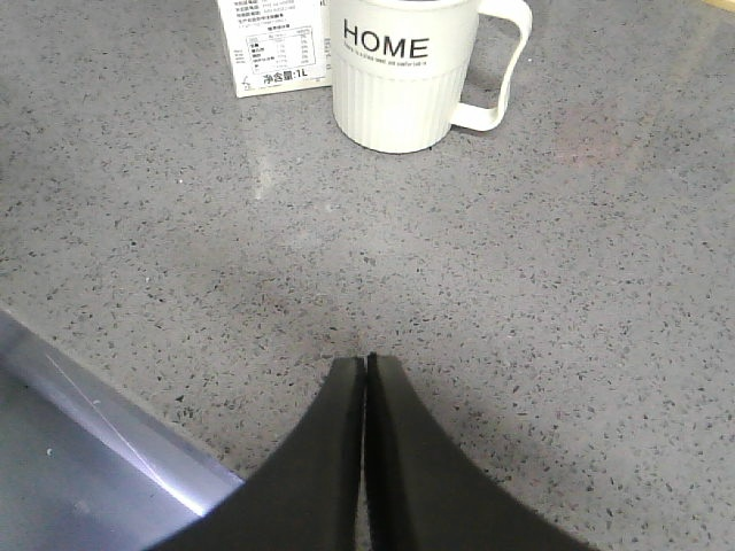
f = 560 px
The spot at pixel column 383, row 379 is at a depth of 10.1 centimetres.
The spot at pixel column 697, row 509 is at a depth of 22.3 centimetres.
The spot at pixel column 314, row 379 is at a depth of 24.6 centimetres.
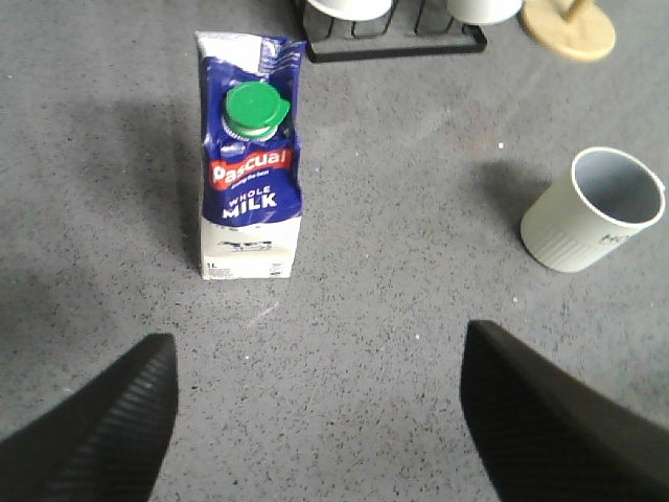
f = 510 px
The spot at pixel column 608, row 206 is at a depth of 49.6 centimetres.
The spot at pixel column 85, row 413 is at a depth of 7.8 centimetres.
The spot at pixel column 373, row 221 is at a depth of 49.5 centimetres.
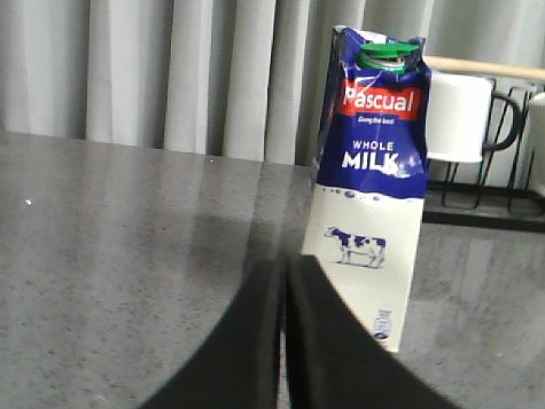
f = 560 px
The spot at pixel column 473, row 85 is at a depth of 56.4 centimetres.
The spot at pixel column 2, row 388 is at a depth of 30.2 centimetres.
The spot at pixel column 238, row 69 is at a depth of 74.4 centimetres.
